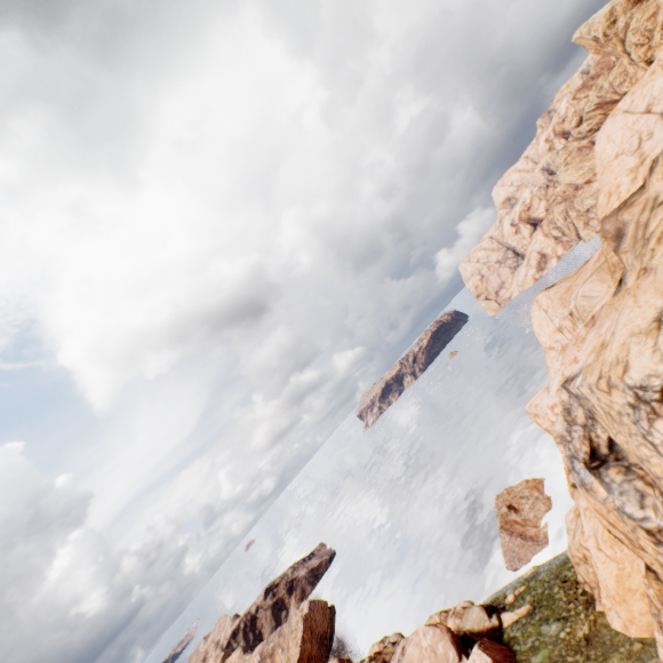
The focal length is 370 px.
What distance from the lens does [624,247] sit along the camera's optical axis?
78.1 ft

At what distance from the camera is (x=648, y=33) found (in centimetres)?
7659

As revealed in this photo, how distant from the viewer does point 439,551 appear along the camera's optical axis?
63.5m

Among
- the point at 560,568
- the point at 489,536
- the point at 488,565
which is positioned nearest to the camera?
the point at 560,568

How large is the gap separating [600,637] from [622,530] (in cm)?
1619

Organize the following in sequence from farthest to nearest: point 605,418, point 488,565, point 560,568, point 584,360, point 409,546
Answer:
point 409,546
point 488,565
point 560,568
point 584,360
point 605,418

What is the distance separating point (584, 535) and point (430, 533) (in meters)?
46.2

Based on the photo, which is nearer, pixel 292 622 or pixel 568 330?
pixel 568 330

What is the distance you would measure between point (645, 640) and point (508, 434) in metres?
51.0

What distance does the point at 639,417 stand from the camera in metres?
13.0

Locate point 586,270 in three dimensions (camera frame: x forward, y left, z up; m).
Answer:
(37.71, -25.68, 6.27)

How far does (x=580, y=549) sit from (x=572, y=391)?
23.0 meters

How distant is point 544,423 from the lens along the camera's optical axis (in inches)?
972

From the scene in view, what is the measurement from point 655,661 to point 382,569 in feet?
200

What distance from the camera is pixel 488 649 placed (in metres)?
33.8

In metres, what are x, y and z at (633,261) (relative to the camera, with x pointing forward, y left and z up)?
(22.25, -17.87, 4.23)

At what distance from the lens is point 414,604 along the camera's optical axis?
2298 inches

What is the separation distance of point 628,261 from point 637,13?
98037mm

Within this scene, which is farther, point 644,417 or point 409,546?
point 409,546

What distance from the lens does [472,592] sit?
163ft

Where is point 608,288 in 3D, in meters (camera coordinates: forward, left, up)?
(30.01, -22.10, 3.51)

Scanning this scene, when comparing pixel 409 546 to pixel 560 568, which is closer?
pixel 560 568

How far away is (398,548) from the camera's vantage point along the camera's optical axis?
254 feet
